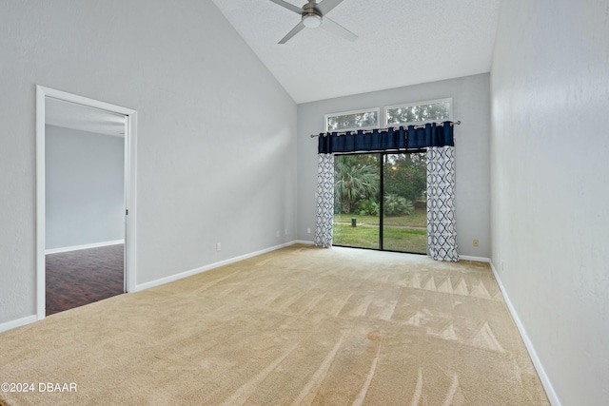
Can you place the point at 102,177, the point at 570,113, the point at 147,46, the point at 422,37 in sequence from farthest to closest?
1. the point at 102,177
2. the point at 422,37
3. the point at 147,46
4. the point at 570,113

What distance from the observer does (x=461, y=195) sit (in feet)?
16.7

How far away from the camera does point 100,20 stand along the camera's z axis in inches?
119

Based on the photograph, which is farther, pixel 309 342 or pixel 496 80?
pixel 496 80

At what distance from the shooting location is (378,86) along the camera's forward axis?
5.56 meters

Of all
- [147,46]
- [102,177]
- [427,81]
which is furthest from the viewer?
[102,177]

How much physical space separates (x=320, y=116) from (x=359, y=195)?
1895 millimetres

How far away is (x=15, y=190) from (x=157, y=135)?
148 centimetres

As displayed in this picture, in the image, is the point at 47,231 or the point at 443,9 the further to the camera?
the point at 47,231

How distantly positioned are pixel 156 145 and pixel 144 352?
2.42 metres

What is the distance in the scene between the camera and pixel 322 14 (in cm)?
315

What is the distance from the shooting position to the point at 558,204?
160cm

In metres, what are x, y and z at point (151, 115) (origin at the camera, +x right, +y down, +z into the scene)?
(-1.83, -1.05, 3.56)

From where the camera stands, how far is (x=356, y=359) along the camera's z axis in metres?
2.02

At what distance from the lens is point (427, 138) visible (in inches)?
203

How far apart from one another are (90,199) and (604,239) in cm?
807

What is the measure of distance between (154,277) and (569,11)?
13.9ft

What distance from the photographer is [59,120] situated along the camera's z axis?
560cm

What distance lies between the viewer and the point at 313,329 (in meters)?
2.48

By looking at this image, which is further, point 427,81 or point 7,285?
point 427,81

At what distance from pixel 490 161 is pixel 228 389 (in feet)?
16.0

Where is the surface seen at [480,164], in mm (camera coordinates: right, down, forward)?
(2914, -648, 4934)

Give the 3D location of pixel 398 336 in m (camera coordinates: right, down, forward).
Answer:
(0.74, 1.06, 2.36)
